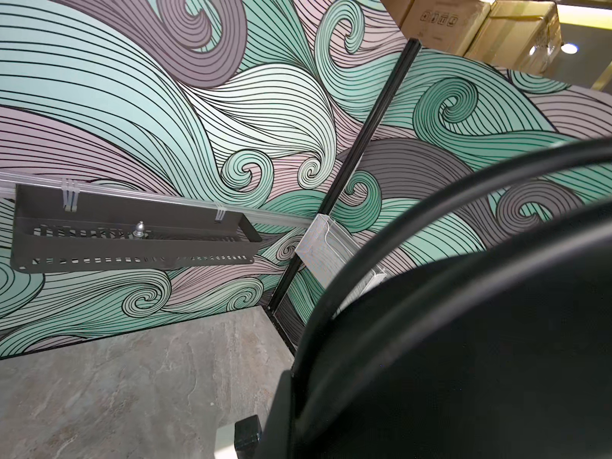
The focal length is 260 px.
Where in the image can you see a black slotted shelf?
(131,238)

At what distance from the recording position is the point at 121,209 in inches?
19.03

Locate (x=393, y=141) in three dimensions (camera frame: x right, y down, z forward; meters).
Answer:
(0.257, -0.243, 0.775)

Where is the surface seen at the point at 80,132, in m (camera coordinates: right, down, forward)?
(-0.373, -0.150, 0.418)

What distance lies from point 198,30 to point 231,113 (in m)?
0.142

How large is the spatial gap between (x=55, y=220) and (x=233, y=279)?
50.3 cm

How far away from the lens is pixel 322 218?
0.828 metres

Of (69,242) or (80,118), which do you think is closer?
(69,242)

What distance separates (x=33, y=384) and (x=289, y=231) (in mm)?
696

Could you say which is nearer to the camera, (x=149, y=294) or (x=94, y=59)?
(x=94, y=59)

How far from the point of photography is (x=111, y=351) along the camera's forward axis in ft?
2.026

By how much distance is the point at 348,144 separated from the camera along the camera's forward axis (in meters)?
0.823

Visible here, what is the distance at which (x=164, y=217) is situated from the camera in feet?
1.786

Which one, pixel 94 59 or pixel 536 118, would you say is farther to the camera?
pixel 536 118

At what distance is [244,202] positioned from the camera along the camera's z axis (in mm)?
703

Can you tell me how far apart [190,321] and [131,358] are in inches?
7.43

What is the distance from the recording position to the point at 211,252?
0.520 metres

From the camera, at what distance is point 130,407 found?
547 mm
